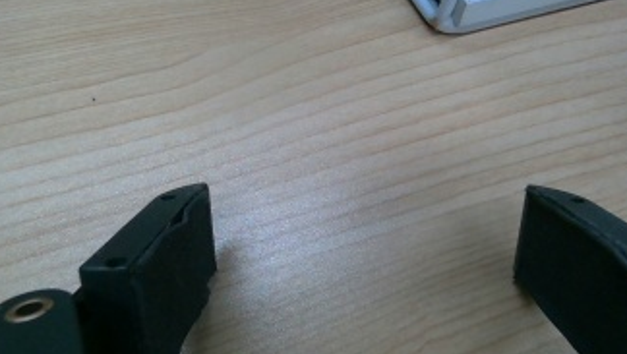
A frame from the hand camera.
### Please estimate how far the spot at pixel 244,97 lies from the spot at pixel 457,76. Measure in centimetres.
6.8 cm.

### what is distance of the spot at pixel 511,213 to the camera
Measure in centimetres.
11.0 cm.

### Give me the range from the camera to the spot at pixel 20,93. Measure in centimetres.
13.4 cm.

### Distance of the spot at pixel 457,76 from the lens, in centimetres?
13.4 cm.

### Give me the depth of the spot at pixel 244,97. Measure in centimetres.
13.2 cm.

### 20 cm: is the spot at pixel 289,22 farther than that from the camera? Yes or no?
No.

